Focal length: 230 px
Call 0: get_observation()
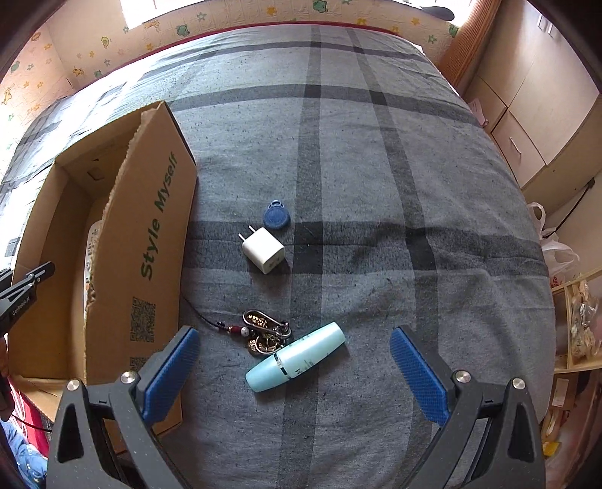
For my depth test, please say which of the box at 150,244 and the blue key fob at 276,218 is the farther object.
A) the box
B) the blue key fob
B
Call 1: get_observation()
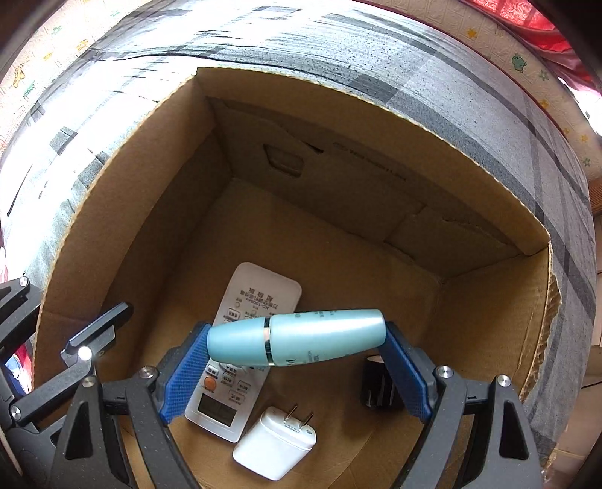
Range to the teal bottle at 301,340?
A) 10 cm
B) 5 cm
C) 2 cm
A
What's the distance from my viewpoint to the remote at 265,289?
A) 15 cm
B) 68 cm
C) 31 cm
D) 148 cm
A
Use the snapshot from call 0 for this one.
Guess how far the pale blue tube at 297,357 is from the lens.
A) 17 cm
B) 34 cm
A
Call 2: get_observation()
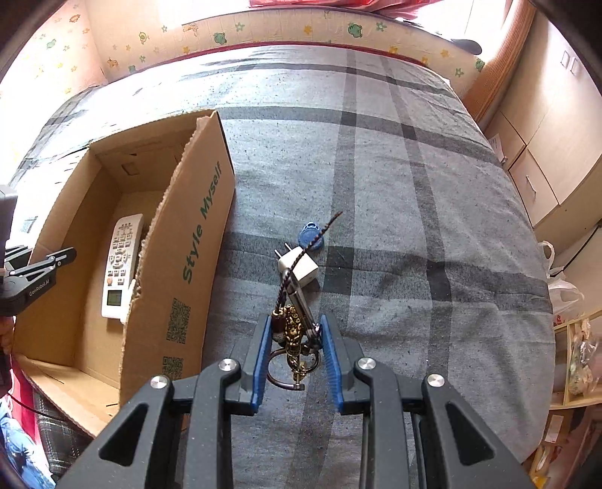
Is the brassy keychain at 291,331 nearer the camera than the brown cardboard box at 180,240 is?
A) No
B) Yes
B
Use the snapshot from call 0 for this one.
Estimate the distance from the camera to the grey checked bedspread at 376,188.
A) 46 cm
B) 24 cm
B
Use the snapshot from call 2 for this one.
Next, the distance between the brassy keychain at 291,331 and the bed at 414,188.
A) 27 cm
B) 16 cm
A
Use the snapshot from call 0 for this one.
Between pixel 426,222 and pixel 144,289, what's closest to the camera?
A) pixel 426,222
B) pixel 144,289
B
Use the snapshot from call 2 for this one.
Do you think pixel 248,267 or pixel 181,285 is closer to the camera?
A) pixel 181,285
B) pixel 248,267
A
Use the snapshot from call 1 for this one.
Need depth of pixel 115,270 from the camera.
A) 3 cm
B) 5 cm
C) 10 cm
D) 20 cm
C
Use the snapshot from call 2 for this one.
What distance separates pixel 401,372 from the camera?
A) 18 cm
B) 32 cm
A
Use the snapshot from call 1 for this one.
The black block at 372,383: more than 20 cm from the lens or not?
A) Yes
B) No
B
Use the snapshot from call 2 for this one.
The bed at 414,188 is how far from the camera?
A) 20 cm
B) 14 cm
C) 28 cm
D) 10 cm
C
